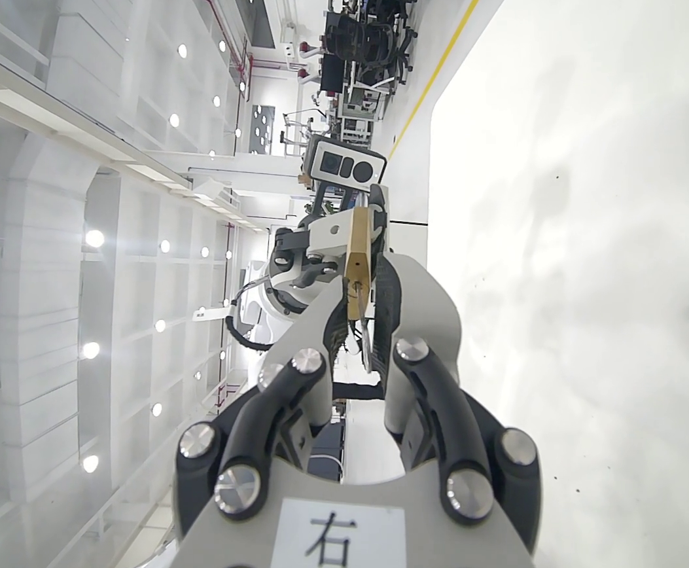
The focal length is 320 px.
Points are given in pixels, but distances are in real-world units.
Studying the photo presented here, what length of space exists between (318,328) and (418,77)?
419.1cm

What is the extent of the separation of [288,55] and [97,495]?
8.039 meters

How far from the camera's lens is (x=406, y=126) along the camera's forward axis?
3.837m

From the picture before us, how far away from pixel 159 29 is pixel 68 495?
6057 mm

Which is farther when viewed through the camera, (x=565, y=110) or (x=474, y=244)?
(x=474, y=244)

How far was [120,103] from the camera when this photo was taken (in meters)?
3.571

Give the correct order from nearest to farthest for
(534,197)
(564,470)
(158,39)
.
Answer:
(564,470) → (534,197) → (158,39)

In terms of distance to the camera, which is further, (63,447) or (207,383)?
(207,383)

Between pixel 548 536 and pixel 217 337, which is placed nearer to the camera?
pixel 548 536

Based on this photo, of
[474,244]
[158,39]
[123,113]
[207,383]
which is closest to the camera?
[474,244]

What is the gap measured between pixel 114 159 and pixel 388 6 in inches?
154.41

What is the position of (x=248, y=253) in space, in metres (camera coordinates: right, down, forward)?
(-2.049, -0.700, 6.889)

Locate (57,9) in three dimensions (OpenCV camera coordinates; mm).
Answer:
(-2900, -2760, 2703)

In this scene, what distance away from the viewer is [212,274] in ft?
21.326

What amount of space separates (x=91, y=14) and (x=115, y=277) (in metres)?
2.983

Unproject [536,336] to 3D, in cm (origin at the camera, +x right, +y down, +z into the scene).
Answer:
(18.7, 4.9, 29.8)

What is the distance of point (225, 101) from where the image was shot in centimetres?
613.6

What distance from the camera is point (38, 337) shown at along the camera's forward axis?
117.30 inches

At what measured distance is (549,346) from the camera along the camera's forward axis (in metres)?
0.279

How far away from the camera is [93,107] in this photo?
10.536ft

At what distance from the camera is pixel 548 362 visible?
0.281 m

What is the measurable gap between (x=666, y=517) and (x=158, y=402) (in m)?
6.000

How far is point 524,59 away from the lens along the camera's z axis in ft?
1.046
